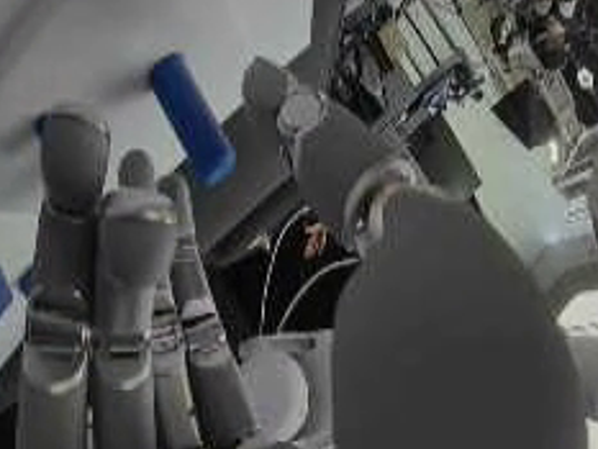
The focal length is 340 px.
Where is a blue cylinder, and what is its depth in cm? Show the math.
Location: (201, 134)
Edges: (162, 59), (222, 178)
Size in the image = √((222 - 162)² + (178 - 59)²) = 133 px
True size ≈ 4.4 cm
Depth = focal length · true size / size in the image = 340 · 4.4 / 133 = 11.2 cm
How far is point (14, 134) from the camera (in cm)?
9.1
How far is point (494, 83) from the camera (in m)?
2.558
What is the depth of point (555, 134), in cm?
231.4
